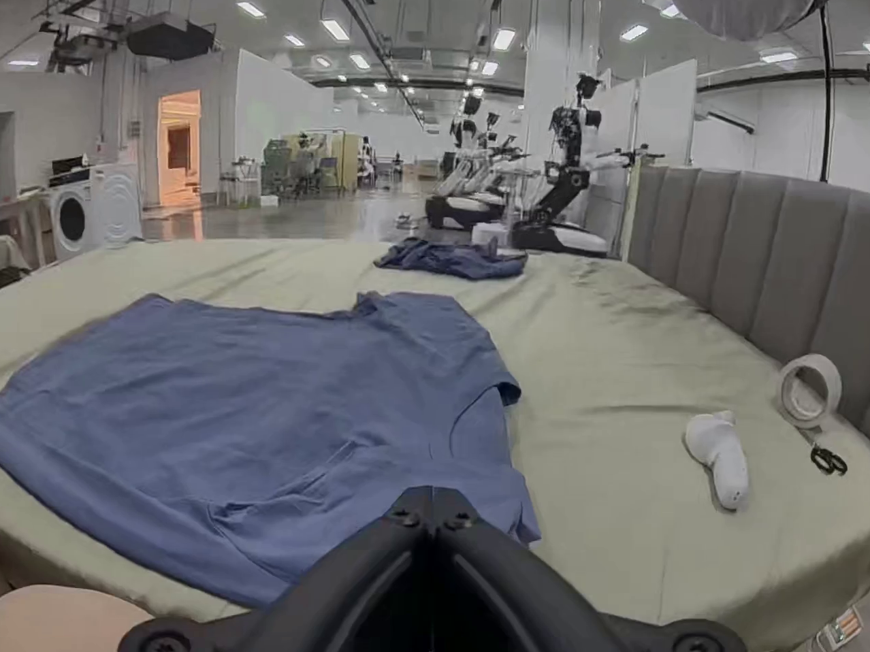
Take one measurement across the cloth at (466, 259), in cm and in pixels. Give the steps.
Actual size ≈ 35.0 cm
Opposite edges: (384, 255), (525, 263)
Size in the image = √((525 - 384)² + (263 - 255)²) = 141 px
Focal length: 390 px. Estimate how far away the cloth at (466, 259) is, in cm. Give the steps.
Depth = focal length · actual size / size in the image = 390 · 35.0 / 141 = 96.8 cm
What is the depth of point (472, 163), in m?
4.07
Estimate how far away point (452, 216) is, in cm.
416.6
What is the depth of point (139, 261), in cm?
89.5
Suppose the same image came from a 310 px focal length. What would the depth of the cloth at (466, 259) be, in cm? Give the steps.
Depth = focal length · actual size / size in the image = 310 · 35.0 / 141 = 77.0 cm
